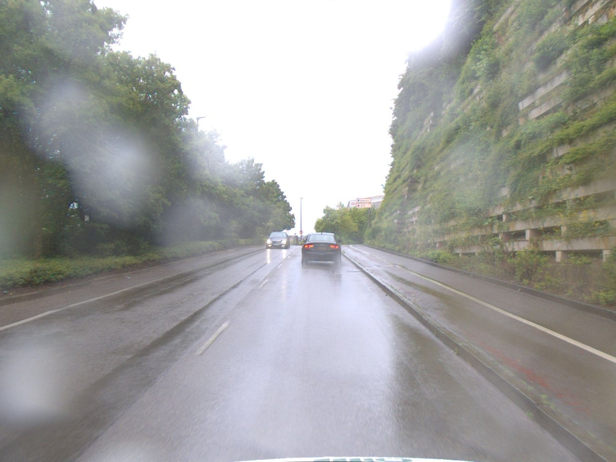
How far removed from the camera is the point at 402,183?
157ft

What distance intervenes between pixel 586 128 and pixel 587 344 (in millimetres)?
8078

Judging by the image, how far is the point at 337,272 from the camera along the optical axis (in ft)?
87.1

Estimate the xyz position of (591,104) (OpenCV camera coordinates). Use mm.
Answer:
(7119, -3021, 15360)

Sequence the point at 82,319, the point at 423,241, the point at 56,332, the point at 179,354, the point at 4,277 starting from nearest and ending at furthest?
the point at 179,354 → the point at 56,332 → the point at 82,319 → the point at 4,277 → the point at 423,241

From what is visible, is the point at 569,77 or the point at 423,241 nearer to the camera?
the point at 569,77

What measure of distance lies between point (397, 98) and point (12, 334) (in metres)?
59.4

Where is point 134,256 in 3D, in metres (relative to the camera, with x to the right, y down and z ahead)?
(-6.63, 0.95, 23.98)

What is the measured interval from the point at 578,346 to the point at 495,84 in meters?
18.1

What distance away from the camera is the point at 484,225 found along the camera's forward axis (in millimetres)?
21276

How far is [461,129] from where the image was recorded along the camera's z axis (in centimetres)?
2865

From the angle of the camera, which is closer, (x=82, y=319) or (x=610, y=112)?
(x=82, y=319)

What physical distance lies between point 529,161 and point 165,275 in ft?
38.7

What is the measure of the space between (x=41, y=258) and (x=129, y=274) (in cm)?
299

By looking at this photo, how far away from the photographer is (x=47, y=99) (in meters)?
18.4

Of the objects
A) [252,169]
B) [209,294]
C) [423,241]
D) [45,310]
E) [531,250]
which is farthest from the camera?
[252,169]

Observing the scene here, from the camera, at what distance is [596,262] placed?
11.0 metres

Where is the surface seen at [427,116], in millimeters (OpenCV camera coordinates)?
(9294, -8446, 47987)

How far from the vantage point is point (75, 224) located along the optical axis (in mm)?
19168

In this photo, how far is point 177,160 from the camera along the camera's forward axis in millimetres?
27062

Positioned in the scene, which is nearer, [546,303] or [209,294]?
[546,303]

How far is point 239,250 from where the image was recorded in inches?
1821

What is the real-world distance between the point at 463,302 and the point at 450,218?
1566cm
